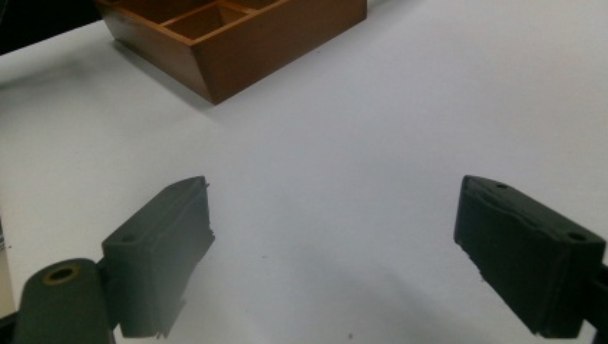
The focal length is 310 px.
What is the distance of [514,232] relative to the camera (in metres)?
0.072

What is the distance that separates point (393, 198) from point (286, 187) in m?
0.060

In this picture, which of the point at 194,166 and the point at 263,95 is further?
the point at 263,95

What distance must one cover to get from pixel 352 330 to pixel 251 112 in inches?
6.67

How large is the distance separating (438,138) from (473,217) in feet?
0.364

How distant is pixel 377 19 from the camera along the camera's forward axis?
32.0 cm

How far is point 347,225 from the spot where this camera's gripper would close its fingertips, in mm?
49

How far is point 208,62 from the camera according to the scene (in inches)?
9.07

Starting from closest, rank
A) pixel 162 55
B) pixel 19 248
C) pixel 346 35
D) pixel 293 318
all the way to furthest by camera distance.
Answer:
pixel 293 318 → pixel 19 248 → pixel 162 55 → pixel 346 35

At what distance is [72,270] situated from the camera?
0.206ft

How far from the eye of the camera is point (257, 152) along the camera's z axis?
0.205m

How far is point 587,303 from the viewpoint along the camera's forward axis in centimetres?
6.2

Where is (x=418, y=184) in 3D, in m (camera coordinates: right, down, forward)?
(0.061, 0.007, 0.166)

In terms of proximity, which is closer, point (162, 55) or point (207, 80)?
point (207, 80)

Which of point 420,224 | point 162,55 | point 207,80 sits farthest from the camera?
point 162,55

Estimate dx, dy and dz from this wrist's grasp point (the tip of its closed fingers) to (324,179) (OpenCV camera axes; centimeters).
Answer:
(0.3, -0.2, 6.7)

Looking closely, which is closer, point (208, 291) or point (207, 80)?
point (208, 291)

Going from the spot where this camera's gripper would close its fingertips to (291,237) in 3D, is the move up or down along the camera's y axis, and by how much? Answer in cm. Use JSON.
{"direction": "down", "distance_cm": 2.6}

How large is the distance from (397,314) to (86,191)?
204mm

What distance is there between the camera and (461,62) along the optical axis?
9.49 inches

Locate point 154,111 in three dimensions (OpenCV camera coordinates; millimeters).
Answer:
(-126, -51, 263)

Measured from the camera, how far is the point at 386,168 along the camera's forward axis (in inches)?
6.98

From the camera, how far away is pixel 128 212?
18.5 cm

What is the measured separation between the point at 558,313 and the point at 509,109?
167mm

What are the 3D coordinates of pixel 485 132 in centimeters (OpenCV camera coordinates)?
(10.9, -2.3, 18.5)

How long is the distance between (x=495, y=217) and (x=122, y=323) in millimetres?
91

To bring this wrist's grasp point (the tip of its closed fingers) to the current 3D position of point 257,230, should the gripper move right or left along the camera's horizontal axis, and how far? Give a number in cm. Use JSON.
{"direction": "left", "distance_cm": 3.3}
